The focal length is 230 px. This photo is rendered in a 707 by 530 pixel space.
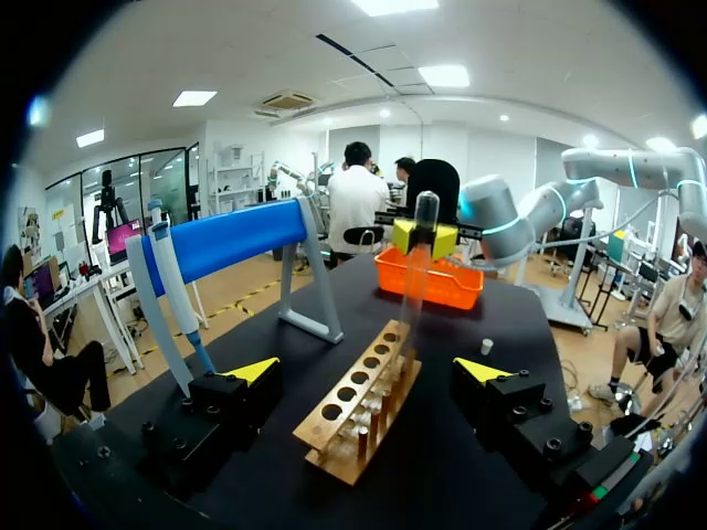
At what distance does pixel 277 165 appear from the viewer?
97.19 inches

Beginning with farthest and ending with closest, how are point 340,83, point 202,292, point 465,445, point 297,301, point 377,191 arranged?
point 340,83, point 202,292, point 377,191, point 297,301, point 465,445

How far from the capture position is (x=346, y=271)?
77.8 cm

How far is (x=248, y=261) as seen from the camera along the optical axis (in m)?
3.005

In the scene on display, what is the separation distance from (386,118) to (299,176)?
309.8cm

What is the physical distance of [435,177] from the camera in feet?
0.894

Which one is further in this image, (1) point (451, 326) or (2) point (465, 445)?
(1) point (451, 326)

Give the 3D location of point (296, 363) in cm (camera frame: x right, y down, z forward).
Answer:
(-12.3, 15.7, 38.9)

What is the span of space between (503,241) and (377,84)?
3640 millimetres

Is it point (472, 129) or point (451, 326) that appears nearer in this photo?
point (451, 326)

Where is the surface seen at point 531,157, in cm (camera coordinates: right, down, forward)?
(359.4, -257.3, 362.2)

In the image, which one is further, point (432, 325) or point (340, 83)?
point (340, 83)

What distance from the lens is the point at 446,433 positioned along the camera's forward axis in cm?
26.0

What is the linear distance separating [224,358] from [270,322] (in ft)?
0.464

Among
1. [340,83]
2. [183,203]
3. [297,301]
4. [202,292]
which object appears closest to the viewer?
[297,301]

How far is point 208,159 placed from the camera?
3.330 m

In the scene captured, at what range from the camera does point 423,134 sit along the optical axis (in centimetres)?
460.4

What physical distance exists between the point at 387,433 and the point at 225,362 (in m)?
0.313

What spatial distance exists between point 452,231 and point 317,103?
4.625m

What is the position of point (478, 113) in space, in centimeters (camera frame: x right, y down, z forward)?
(206.6, -297.1, 312.6)

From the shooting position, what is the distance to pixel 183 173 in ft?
12.723

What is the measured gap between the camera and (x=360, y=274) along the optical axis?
75.8cm

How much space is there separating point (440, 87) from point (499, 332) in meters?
3.722
